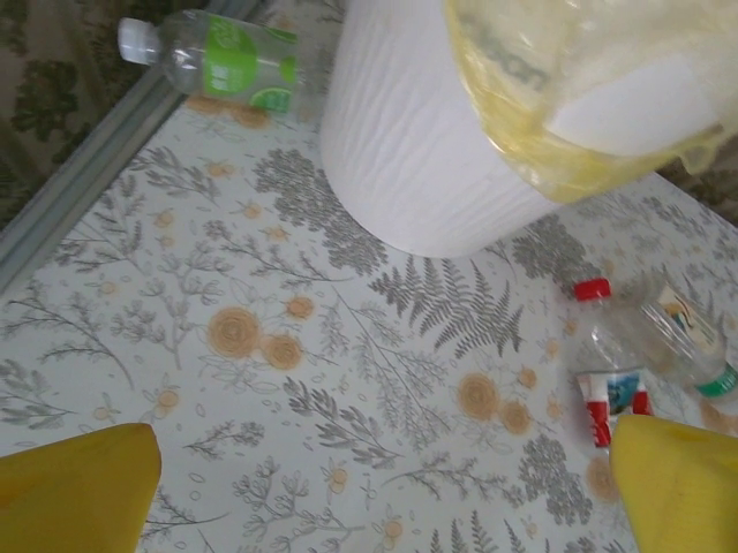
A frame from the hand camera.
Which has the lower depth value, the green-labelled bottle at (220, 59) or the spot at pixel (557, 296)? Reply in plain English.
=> Measured from the camera, the closer of the green-labelled bottle at (220, 59) and the spot at pixel (557, 296) is the green-labelled bottle at (220, 59).
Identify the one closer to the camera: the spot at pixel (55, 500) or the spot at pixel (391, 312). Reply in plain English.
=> Of the spot at pixel (55, 500) and the spot at pixel (391, 312), the lower depth value goes to the spot at pixel (55, 500).
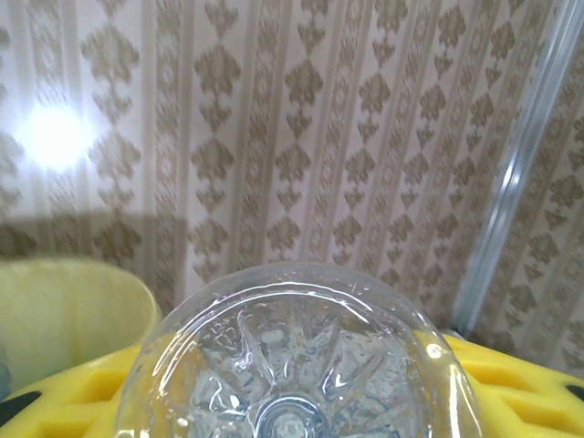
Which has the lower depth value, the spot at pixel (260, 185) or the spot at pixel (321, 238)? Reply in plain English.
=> Measured from the camera, the closer of the spot at pixel (260, 185) and the spot at pixel (321, 238) is the spot at pixel (260, 185).
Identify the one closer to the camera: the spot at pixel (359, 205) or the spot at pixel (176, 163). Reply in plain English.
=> Of the spot at pixel (359, 205) and the spot at pixel (176, 163), the lower depth value goes to the spot at pixel (176, 163).
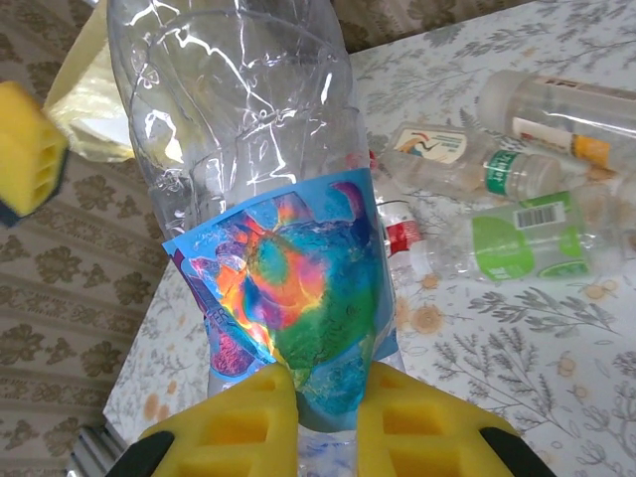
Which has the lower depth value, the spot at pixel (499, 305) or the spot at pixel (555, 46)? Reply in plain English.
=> Measured from the camera, the closer of the spot at pixel (499, 305) and the spot at pixel (555, 46) is the spot at pixel (499, 305).
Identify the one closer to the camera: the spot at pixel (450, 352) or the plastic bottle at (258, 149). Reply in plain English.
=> Of the spot at pixel (450, 352) and the plastic bottle at (258, 149), the lower depth value goes to the plastic bottle at (258, 149).
